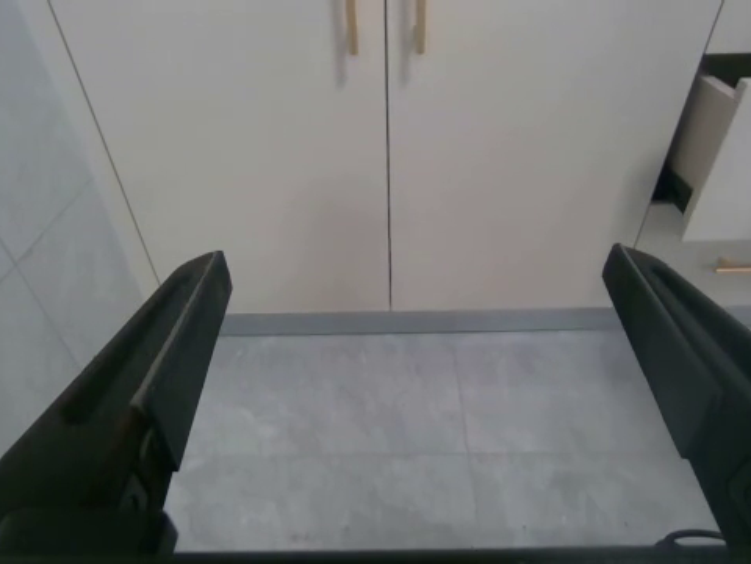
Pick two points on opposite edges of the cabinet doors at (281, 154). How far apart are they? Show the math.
Physical span ≈ 40.6 cm
Opposite edges: (110, 157), (387, 153)
Apparent span = √((387 − 110)² + (157 − 153)²) = 277 px
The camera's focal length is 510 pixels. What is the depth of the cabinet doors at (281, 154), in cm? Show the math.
Distance = focal length × physical span / apparent span = 510 × 40.6 / 277 = 74.8 cm
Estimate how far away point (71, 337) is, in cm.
70.0
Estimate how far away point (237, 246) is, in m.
0.85
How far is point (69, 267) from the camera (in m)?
0.70
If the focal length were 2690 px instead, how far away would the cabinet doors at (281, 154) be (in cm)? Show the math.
Distance = focal length × physical span / apparent span = 2690 × 40.6 / 277 = 394.3 cm
